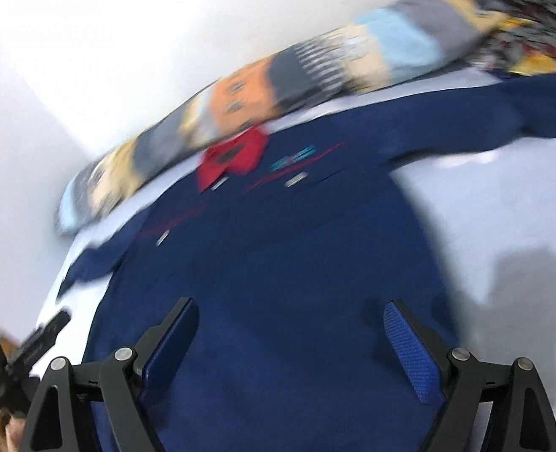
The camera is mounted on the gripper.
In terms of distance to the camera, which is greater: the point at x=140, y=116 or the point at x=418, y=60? The point at x=140, y=116.
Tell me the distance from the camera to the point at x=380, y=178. 30.8 cm.
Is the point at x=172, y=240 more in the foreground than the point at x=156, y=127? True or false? True.
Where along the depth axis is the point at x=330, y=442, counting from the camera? 14.9 cm.
